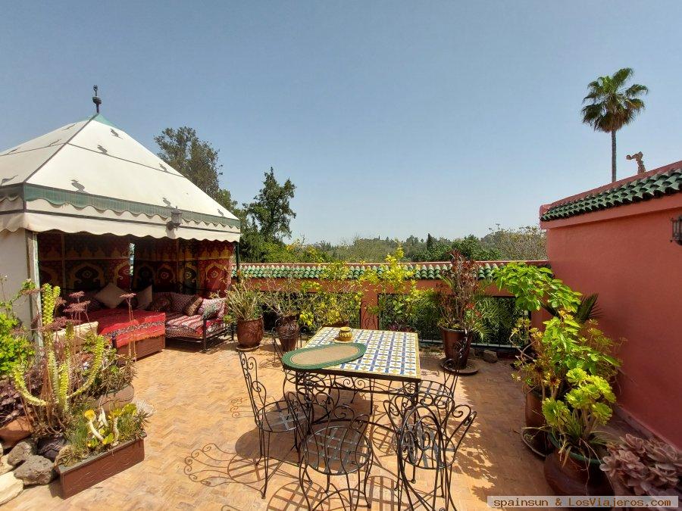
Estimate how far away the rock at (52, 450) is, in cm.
286.5
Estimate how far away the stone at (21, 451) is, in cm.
279.9
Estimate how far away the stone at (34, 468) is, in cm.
266.2
